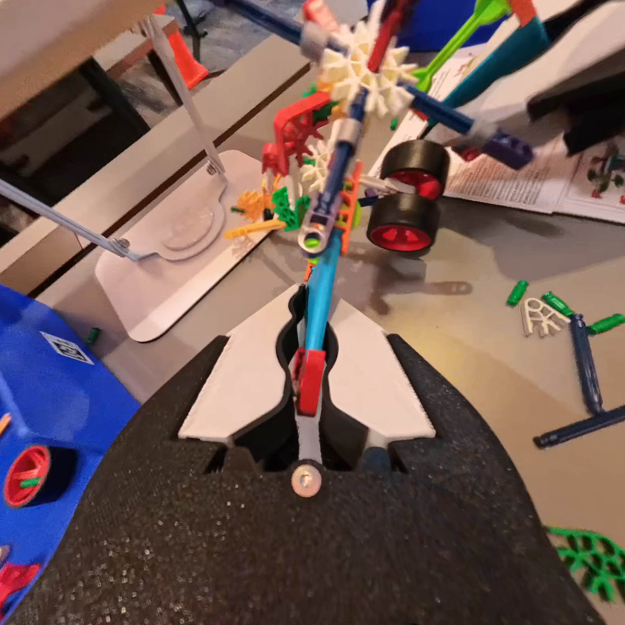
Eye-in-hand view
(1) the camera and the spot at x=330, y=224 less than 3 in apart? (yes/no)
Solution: No
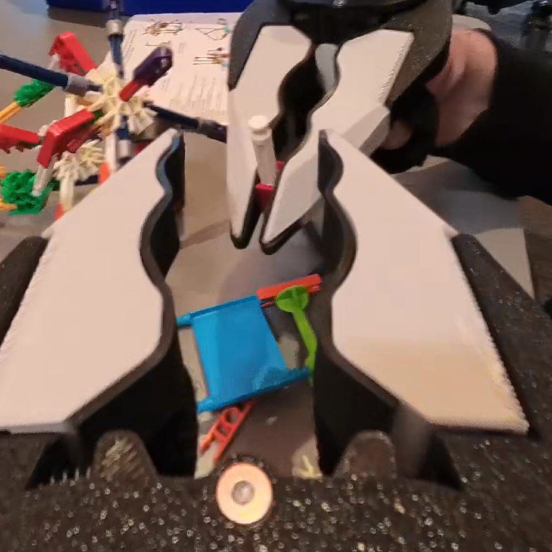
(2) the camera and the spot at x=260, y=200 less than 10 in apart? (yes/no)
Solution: Yes
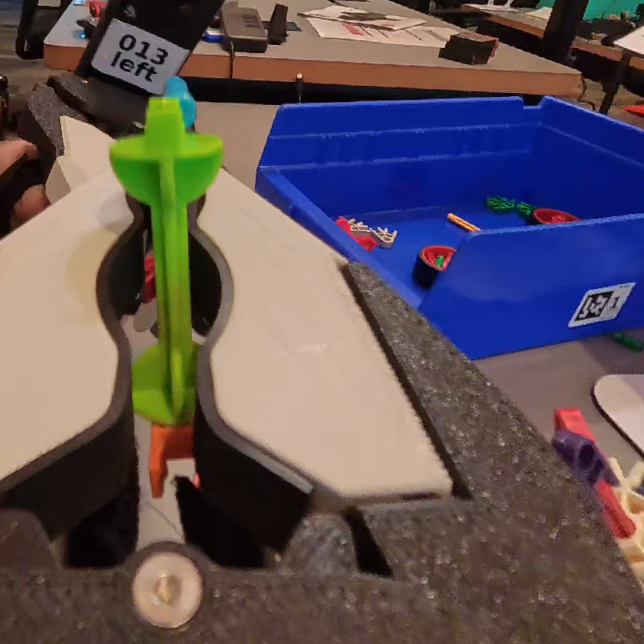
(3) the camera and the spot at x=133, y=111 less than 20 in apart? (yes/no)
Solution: Yes
